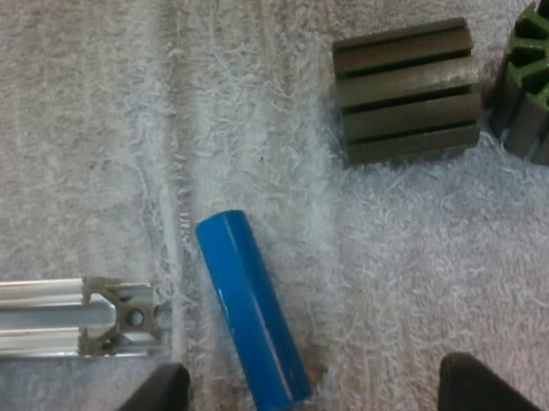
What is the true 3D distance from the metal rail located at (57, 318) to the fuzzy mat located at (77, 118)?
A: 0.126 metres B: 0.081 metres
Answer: B
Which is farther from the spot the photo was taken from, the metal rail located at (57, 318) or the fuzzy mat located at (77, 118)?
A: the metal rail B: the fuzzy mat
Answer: B
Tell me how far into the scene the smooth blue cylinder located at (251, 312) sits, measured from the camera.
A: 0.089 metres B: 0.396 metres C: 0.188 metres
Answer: C
